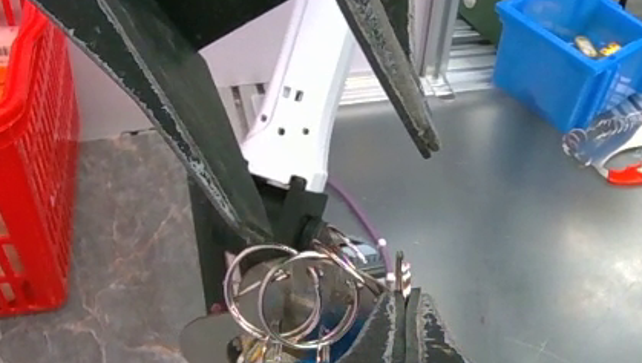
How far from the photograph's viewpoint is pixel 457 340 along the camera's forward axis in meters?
0.58

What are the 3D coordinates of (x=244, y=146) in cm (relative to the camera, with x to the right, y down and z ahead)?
(-5.5, -2.6, 51.4)

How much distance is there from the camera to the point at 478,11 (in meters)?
0.92

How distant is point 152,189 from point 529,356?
1.362ft

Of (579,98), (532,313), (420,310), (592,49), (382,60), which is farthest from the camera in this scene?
(592,49)

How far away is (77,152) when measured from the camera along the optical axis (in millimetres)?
754

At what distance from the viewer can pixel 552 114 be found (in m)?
0.79

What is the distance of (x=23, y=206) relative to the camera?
1.632 feet

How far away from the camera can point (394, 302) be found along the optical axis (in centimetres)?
13.2

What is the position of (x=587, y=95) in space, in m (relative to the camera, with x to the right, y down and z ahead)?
(0.310, -0.101, 0.742)

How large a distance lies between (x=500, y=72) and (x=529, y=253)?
0.927 feet

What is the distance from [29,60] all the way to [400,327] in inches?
16.36

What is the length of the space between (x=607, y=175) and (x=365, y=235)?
0.984 ft

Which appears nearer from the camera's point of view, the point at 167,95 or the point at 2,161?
the point at 167,95

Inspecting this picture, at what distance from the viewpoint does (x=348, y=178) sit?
2.394ft

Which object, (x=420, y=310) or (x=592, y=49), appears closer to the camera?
(x=420, y=310)

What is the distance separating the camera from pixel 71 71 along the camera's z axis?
731 mm

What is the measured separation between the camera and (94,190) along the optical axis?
2.340 feet

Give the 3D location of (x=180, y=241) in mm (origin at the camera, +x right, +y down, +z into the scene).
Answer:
(-134, 59, 668)

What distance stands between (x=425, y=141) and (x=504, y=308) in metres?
0.49

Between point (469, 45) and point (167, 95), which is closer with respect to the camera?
point (167, 95)

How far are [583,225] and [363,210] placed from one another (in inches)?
9.37

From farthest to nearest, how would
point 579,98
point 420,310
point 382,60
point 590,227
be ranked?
point 579,98 → point 590,227 → point 382,60 → point 420,310
